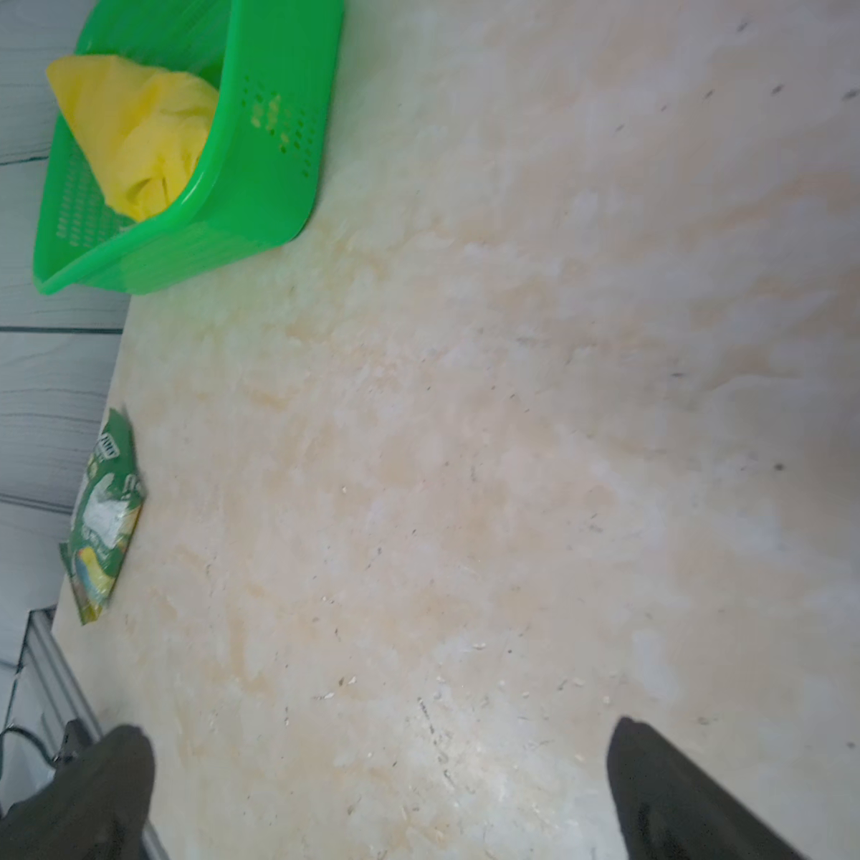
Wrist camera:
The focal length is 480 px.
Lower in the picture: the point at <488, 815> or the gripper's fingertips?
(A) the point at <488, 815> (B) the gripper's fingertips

A

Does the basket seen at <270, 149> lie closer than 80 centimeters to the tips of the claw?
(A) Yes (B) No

A

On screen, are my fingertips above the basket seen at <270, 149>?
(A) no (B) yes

A

